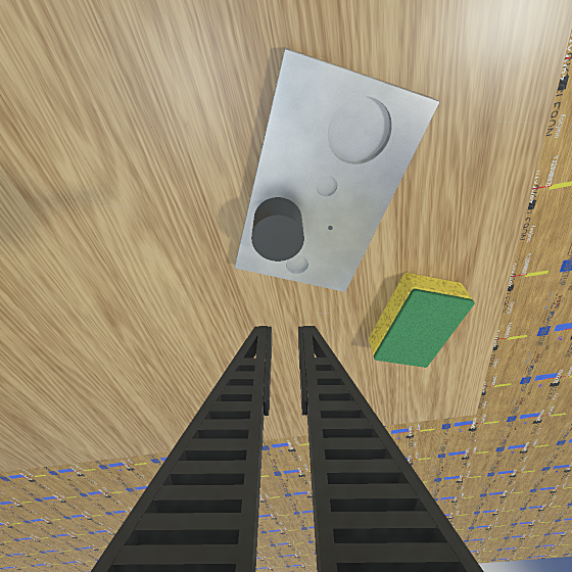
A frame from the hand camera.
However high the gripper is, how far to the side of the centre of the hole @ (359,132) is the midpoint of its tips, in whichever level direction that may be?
67 millimetres

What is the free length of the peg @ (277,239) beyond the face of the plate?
35 millimetres

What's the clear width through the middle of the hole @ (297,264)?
23 millimetres

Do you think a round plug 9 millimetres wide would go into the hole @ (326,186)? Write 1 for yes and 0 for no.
1

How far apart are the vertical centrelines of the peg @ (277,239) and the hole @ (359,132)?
99 millimetres

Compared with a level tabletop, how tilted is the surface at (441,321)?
0°

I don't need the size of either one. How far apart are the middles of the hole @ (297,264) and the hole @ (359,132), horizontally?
133 millimetres

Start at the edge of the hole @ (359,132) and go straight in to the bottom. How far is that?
7 millimetres

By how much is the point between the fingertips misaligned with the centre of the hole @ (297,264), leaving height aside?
97 millimetres

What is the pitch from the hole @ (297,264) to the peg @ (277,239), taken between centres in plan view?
53 millimetres

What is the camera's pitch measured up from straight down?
38°

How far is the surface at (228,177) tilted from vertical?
90°

